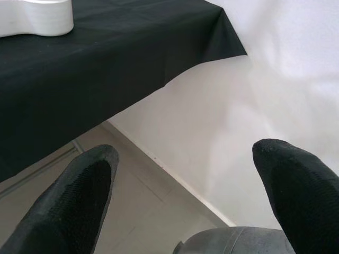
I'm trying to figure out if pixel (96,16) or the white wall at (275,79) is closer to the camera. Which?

Checking pixel (96,16) against the white wall at (275,79), the one with less depth is pixel (96,16).

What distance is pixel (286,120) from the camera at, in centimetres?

Pixel (286,120) is at a depth of 48.8 centimetres.

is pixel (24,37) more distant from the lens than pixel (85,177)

yes

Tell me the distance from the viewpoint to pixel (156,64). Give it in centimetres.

The camera sees pixel (156,64) at a depth of 36.4 centimetres.

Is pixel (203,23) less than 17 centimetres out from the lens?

no

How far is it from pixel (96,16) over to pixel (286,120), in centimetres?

The distance of pixel (96,16) from pixel (286,120) is about 44.2 centimetres.

